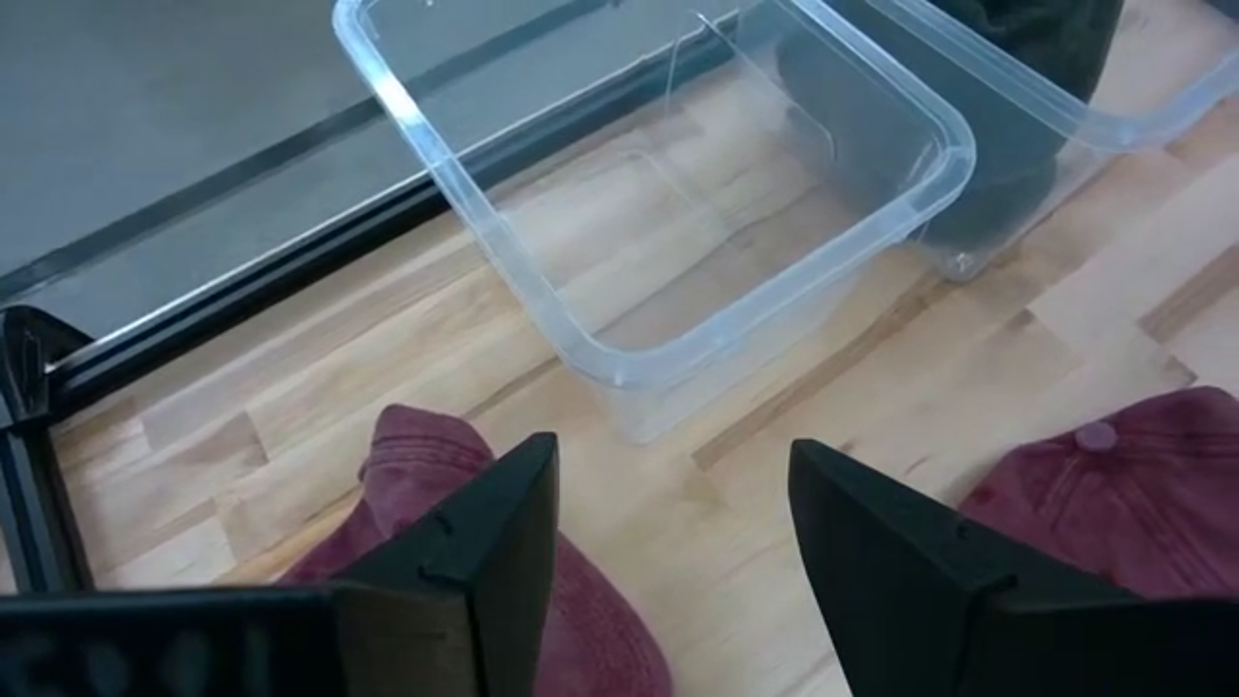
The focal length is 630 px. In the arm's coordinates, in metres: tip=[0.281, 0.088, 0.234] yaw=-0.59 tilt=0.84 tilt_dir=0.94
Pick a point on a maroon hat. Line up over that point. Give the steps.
Maroon hat: at (1112, 494)
Where the gripper would land: (628, 608)
Offset right in the image ≈ 0.239 m
Offset up in the image ≈ 0.049 m
Image right, in the arm's axes = (cos(yaw), sin(yaw)) = (cos(-0.59), sin(-0.59)) = (0.831, -0.556)
Image up, in the arm's axes = (-sin(yaw), cos(yaw)) = (0.556, 0.831)
Move = offset right × image right + offset up × image up = 0.239 × (0.831, -0.556) + 0.049 × (0.556, 0.831) = (0.226, -0.092) m
New position = tip + move = (0.281, 0.088) + (0.226, -0.092) = (0.507, -0.004) m
Distance to move = √(0.226² + (-0.092)²) = 0.244 m
Lined up to begin with (within 0.02 m)? 0.244 ≥ 0.02, so no
